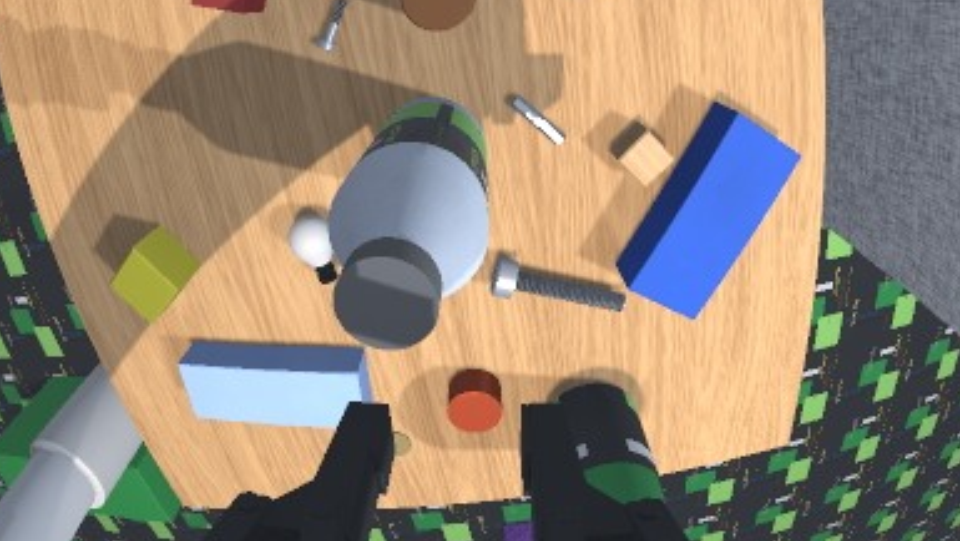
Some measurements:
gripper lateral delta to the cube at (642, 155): Right by 8.7cm
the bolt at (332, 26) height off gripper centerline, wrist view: Up by 8.9cm
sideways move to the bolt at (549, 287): Right by 4.2cm
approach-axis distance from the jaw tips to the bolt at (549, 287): 19.0cm
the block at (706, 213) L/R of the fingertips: Right
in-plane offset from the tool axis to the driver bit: Right by 3.2cm, up by 3.7cm
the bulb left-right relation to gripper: Left
